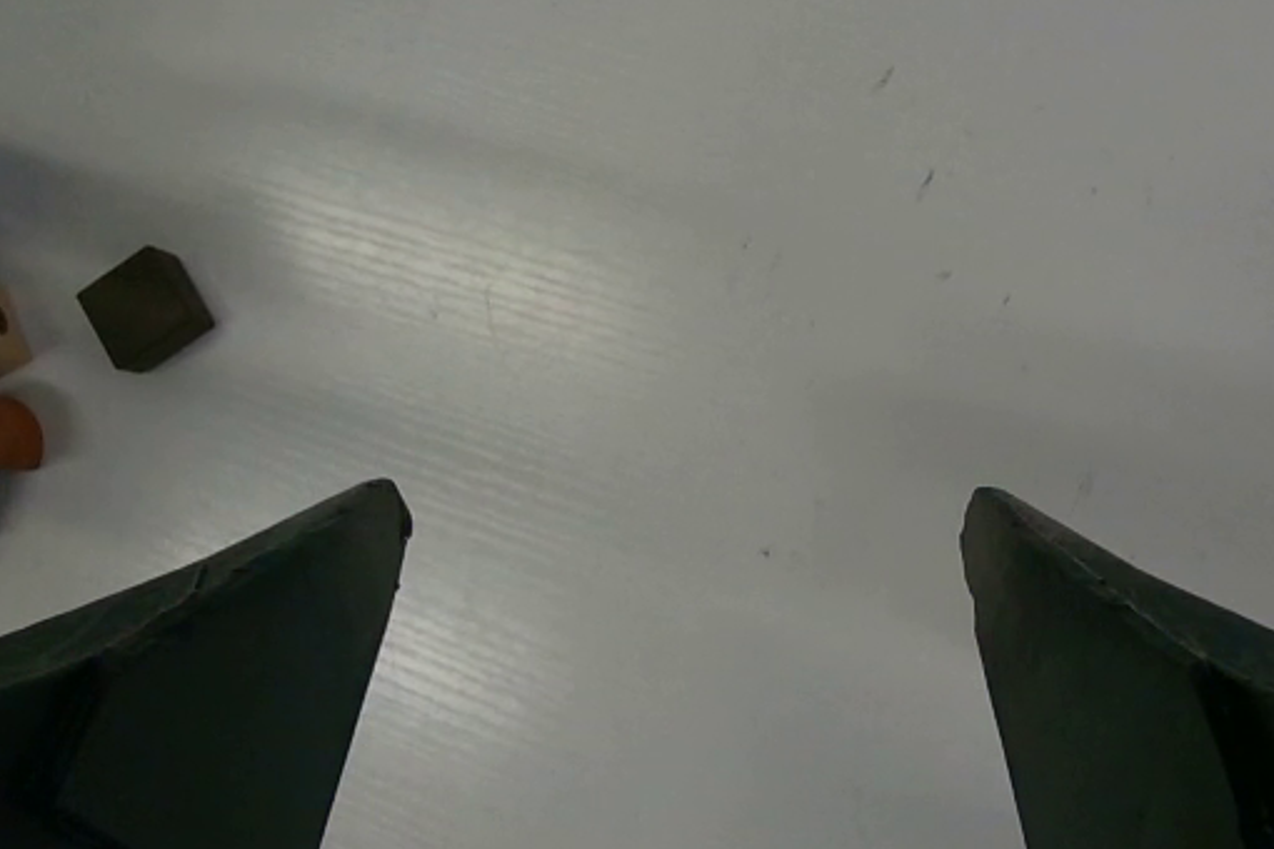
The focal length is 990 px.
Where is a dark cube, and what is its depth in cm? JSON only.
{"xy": [148, 308], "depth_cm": 30.7}
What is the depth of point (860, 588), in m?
0.290
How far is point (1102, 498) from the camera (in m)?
0.286
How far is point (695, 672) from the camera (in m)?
0.292
